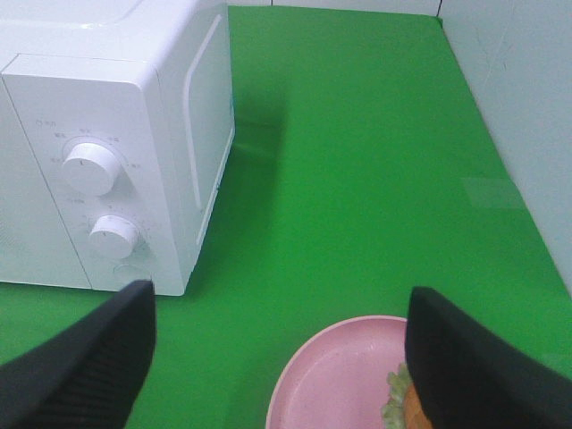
Which direction, left or right, would a camera pan that heads toward the burger at (404,404)? right
Want the burger at (404,404) farther from the image centre? Push it from which side, left or right? left
